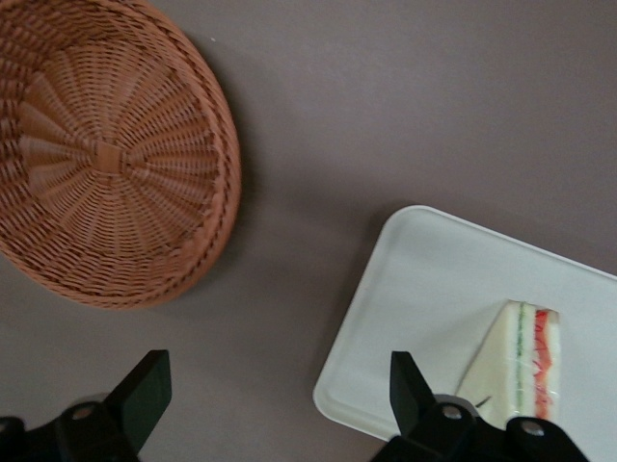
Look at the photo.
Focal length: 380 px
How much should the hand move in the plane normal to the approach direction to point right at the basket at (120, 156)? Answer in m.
0.177 m left, then 0.096 m up
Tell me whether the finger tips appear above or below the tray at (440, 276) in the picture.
below
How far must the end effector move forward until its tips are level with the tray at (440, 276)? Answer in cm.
about 20.5 cm
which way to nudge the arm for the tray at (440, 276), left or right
right
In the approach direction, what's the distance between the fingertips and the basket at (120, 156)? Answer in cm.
about 22.9 cm
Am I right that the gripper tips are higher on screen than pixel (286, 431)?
yes
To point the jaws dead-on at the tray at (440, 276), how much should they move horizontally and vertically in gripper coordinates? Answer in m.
0.141 m right, then 0.022 m down
